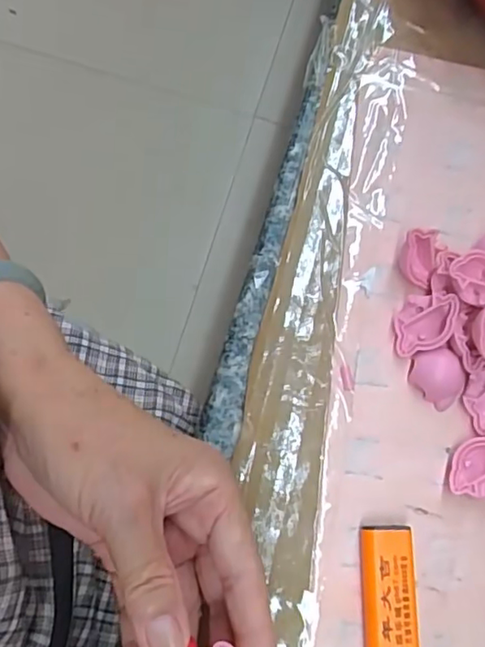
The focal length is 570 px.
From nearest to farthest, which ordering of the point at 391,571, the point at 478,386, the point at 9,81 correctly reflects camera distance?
the point at 391,571 < the point at 478,386 < the point at 9,81

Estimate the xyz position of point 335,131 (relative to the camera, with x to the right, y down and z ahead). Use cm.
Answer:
(5.4, -11.1, 33.4)

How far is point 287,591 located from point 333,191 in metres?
0.211

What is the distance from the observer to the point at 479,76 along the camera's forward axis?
0.356 meters

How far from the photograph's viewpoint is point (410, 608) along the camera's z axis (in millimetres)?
256

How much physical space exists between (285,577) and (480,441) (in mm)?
116

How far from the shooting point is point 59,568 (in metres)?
0.311

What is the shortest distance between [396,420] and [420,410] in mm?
14

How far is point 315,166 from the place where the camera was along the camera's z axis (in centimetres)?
33.0

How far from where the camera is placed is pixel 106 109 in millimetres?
1380

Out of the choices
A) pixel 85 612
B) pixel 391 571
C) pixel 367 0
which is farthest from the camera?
pixel 367 0

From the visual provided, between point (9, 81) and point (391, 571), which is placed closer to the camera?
point (391, 571)

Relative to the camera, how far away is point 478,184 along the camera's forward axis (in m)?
0.329

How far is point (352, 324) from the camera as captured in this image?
1.000 ft

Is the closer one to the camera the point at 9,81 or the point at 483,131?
the point at 483,131

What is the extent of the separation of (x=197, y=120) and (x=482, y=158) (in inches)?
43.65

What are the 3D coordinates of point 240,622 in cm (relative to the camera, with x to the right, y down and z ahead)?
(-0.1, 11.3, 21.5)

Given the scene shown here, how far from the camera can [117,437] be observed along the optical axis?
215mm

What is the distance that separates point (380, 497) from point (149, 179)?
1.316m

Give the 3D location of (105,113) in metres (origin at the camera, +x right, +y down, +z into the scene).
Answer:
(-0.327, -0.501, 1.387)

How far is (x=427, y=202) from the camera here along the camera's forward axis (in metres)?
0.322

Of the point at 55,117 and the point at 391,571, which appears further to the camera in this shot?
the point at 55,117

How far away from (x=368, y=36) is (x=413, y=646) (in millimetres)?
333
